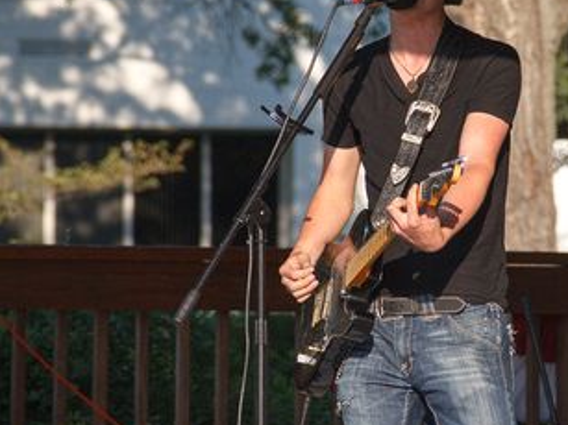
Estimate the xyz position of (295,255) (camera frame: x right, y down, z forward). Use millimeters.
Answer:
(27, 105, 7861)

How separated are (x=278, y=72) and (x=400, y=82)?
2787cm

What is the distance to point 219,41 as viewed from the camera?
4285 centimetres

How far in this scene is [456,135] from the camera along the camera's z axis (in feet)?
25.3

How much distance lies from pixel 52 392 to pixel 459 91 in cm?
457

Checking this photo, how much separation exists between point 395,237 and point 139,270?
11.8ft

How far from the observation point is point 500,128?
762cm

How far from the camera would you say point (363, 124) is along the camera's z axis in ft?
26.1

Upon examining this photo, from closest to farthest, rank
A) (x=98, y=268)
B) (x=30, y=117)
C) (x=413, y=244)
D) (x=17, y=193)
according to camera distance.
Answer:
(x=413, y=244), (x=98, y=268), (x=17, y=193), (x=30, y=117)

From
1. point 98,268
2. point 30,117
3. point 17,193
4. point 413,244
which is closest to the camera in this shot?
point 413,244

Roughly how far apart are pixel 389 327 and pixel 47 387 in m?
5.34

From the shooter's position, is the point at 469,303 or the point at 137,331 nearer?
the point at 469,303

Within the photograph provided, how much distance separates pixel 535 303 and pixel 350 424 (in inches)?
139

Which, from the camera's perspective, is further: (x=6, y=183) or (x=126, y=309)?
(x=6, y=183)

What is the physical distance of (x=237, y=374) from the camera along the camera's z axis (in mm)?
13878

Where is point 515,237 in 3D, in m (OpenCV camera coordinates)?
(1.67, 0.18, 23.56)

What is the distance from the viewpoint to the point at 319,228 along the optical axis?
26.4 ft

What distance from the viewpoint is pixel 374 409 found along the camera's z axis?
25.4 ft

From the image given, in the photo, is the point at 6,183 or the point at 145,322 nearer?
the point at 145,322

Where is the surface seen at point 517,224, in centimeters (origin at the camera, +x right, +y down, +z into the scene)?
(169, 9, 2363)

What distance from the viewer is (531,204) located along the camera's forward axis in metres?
23.6

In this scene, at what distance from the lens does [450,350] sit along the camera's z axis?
24.8ft

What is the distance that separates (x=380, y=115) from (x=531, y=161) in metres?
15.8
